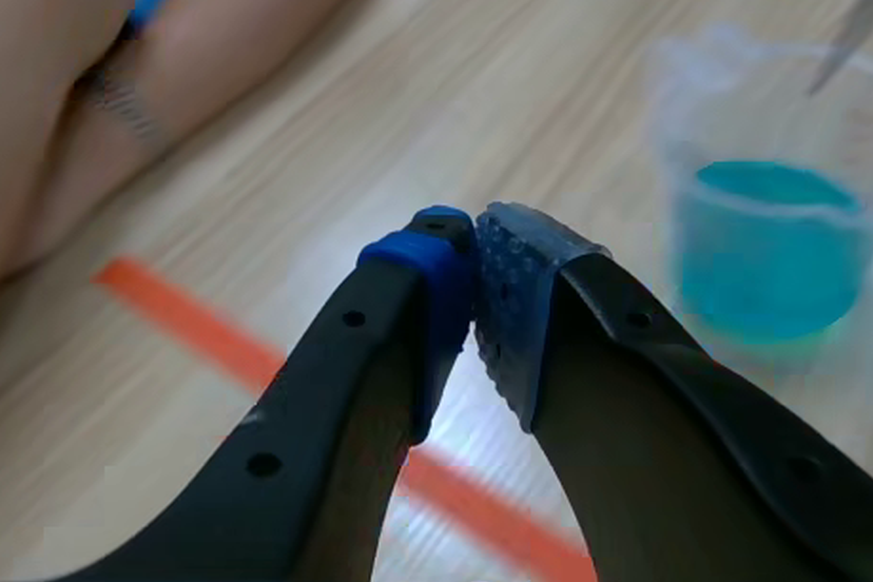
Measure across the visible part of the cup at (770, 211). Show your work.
Real span ~ 11.5 cm
Edge pixels: (745, 335), (806, 45)
Span in pixels = sqrt((806 - 745)**2 + (335 - 45)**2) = 296 px
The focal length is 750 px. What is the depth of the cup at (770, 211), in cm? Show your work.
Distance = focal length * real span / span in pixels = 750 * 11.5 / 296 = 29.1 cm
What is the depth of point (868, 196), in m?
0.28
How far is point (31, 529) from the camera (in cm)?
29.4
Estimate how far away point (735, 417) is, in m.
0.07
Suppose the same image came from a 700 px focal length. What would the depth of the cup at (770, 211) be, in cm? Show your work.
Distance = focal length * real span / span in pixels = 700 * 11.5 / 296 = 27.2 cm
